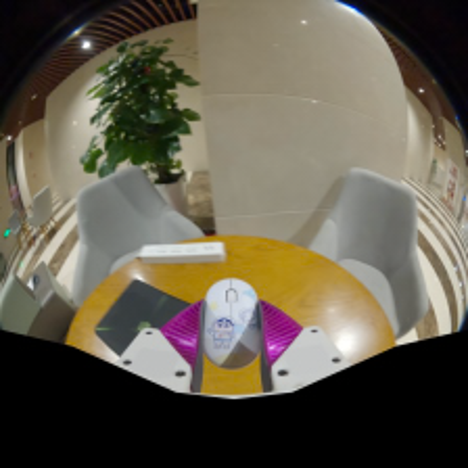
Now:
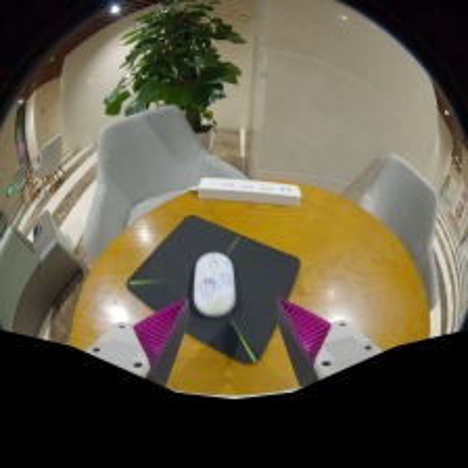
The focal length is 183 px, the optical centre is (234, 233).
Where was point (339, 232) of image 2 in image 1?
[261, 281]
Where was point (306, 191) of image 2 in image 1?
[234, 244]
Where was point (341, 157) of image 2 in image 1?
[296, 189]
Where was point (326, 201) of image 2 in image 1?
[255, 249]
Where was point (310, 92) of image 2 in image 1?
[249, 132]
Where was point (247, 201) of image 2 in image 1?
[178, 263]
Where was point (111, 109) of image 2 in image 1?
[88, 167]
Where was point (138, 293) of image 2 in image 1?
[101, 335]
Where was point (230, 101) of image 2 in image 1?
[204, 141]
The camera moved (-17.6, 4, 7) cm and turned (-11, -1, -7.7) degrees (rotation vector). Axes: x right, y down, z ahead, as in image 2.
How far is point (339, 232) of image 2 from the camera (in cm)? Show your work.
In image 1: (261, 281)
Lens distortion: too large to triangulate
Depth by eye ≈ 36.3 cm
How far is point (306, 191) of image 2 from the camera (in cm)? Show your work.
In image 1: (234, 244)
Lens distortion: too large to triangulate
Depth by eye ≈ 45.9 cm
